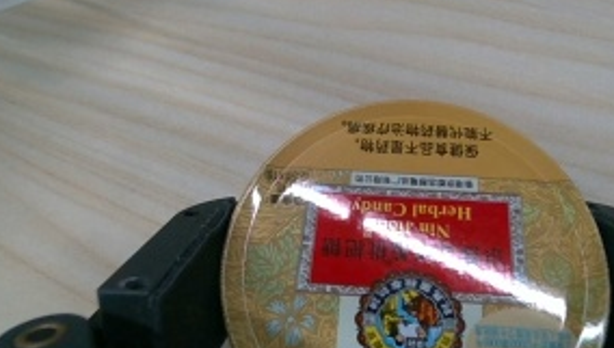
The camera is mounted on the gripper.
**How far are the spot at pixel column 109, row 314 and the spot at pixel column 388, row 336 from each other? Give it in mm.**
42 millimeters

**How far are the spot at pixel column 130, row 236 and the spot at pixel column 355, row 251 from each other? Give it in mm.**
61 millimeters

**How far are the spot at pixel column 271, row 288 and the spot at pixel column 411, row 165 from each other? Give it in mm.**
36 millimeters

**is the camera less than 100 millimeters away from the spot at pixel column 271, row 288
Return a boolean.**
True

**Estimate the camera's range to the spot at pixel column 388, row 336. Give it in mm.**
77 millimeters

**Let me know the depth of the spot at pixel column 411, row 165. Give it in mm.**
91 millimeters

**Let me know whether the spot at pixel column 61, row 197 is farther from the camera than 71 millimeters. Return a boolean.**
True

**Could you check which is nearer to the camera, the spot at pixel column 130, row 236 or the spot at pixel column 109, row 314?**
The spot at pixel column 109, row 314

